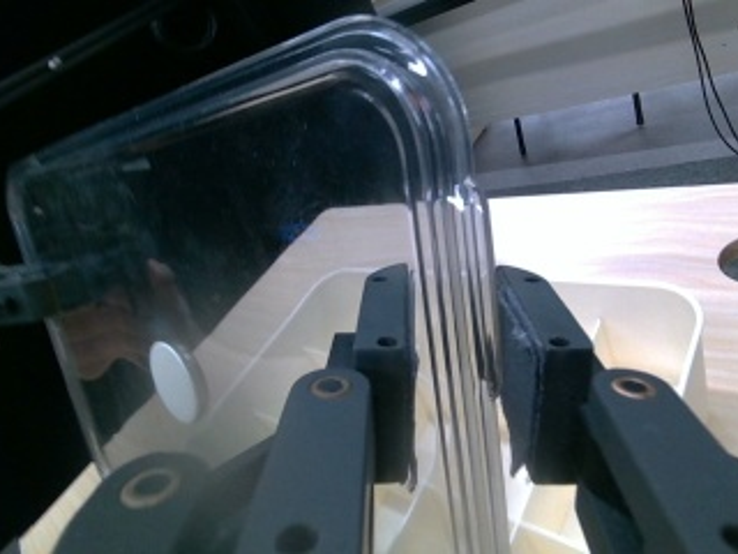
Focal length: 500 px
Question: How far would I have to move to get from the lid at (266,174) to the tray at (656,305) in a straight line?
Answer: I get 20.6 centimeters.

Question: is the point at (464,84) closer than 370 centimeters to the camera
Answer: yep

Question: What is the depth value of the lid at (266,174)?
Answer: 18.6 centimeters or so.

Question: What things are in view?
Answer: Gripper, clear lid, pale divided tray, wooden table, dark cables

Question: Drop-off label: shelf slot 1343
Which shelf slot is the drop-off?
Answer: Slot 1343

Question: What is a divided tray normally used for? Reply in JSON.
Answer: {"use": "keeping small items sorted in separate compartments"}

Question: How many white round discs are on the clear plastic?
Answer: Just one

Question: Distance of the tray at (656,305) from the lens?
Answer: About 25.2 centimeters from the camera.

